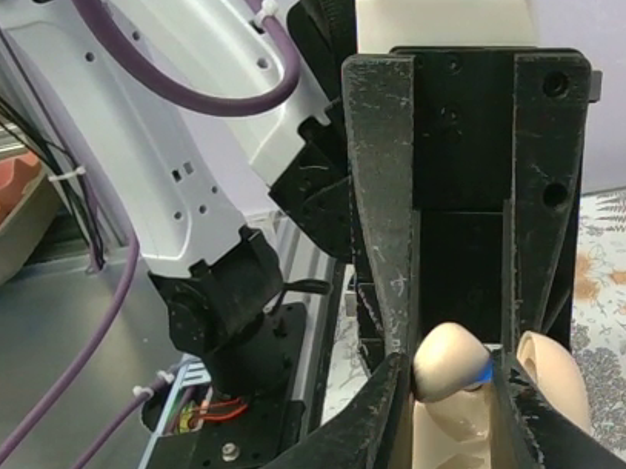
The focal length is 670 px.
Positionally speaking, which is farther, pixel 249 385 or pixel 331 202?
pixel 249 385

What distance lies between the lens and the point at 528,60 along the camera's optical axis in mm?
186

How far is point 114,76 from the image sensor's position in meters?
0.444

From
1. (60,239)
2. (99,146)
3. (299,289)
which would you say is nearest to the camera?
(99,146)

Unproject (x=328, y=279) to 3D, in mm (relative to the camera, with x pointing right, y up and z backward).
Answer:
(18, -46, -700)

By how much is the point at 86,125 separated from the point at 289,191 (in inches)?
6.85

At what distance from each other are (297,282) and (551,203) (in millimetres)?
491

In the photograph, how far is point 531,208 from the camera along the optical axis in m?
0.182

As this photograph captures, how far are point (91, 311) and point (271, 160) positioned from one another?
20.06 inches

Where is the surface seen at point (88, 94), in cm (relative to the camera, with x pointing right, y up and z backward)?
(-13.2, 8.4, -44.6)

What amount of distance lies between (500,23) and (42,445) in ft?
1.856

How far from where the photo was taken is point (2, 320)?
2.730 ft

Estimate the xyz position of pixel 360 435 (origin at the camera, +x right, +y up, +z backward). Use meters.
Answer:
(0.007, -0.029, -0.093)

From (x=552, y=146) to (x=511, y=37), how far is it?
4.2 cm

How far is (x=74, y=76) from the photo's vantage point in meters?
0.441

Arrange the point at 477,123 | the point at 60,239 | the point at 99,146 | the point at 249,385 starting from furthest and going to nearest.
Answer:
the point at 60,239 > the point at 249,385 > the point at 99,146 > the point at 477,123

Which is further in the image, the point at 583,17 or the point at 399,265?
the point at 583,17

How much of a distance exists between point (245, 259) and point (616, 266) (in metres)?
0.337

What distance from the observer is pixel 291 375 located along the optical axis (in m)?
0.580

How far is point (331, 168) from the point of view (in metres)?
0.330

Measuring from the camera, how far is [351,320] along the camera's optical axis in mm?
638

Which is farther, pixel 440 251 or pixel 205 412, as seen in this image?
pixel 205 412

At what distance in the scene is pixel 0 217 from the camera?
94.3 cm
